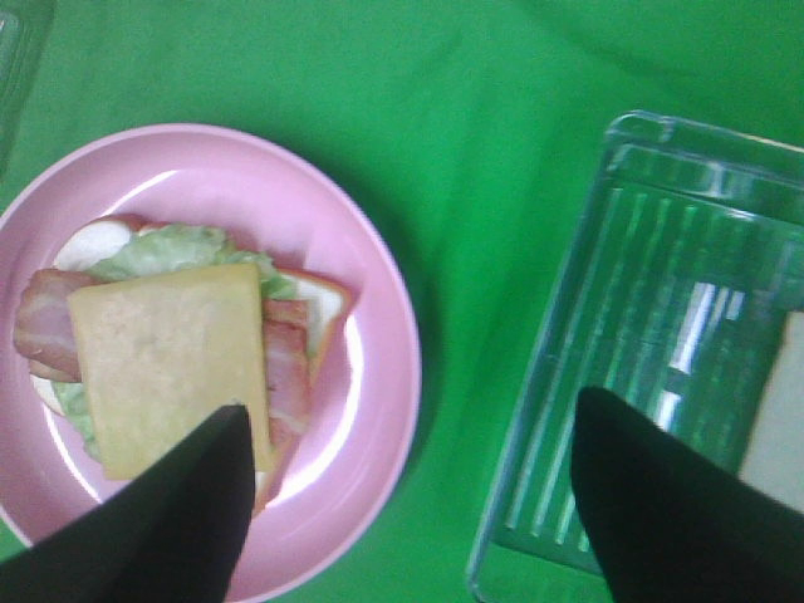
In this frame rotated by 180 degrees, is the yellow cheese located at (168, 342) to the right or left of the bacon located at (43, 327)?

left

Would pushing the bacon located at (43, 327) toward the gripper mean moving it leftward in the camera's view?

no

To centre the plate located at (171, 172) in the photo, should the camera be panned right or left?

left

